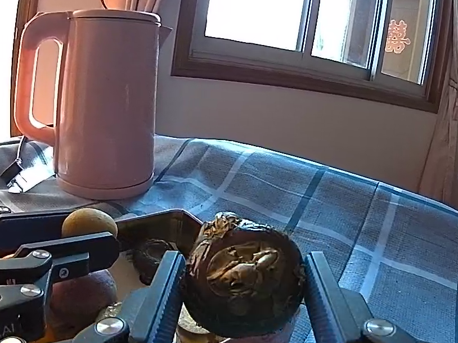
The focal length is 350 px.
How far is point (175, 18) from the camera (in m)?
1.09
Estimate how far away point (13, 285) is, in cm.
9.3
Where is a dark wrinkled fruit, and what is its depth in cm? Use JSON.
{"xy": [245, 276], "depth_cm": 10.1}
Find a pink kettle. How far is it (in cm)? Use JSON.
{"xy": [101, 132], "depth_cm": 38.8}
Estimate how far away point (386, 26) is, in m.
1.67
